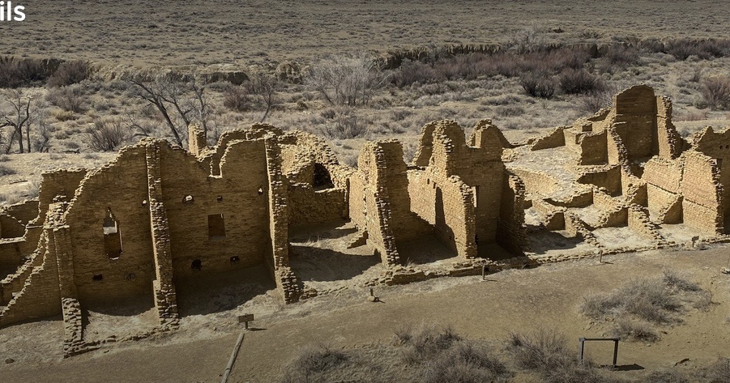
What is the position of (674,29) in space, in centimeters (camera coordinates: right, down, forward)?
(3349, -1753, 6915)

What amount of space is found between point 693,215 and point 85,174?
1624 cm

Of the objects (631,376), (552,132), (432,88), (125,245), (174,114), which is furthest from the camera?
(432,88)

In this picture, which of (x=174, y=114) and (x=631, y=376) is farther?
(x=174, y=114)

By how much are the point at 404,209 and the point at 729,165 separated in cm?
960

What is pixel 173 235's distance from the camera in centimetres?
1493

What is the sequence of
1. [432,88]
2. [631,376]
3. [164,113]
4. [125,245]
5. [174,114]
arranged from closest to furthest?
[631,376]
[125,245]
[164,113]
[174,114]
[432,88]

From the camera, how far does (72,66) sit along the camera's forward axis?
46.1 m

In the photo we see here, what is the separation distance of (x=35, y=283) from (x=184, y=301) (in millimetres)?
3058

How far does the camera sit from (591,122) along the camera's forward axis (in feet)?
77.7

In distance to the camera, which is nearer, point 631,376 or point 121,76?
point 631,376

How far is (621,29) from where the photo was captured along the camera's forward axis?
68817 mm

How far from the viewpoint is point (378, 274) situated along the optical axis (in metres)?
15.3

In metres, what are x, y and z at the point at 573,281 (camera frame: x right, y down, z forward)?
(4.81, 2.07, 14.91)

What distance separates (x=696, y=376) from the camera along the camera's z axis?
1044 cm

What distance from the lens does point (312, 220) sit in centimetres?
1864

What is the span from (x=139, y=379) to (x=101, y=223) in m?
4.16

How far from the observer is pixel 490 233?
17.5 m

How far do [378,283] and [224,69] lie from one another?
34.4 metres

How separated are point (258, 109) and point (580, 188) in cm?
2275

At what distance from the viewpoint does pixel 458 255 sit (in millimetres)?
16077

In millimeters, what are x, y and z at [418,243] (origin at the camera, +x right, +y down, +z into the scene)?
(1419, 1370, 17151)

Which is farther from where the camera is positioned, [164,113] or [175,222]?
[164,113]
